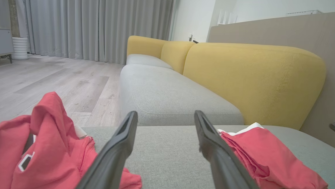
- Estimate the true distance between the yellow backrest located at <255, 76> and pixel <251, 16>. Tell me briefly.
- distance from the yellow backrest located at <255, 76> to pixel <251, 16> is roughly 114.6 centimetres
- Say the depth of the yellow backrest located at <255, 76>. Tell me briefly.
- The yellow backrest located at <255, 76> appears at a camera distance of 72.8 centimetres.
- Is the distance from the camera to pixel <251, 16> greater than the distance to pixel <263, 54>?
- yes
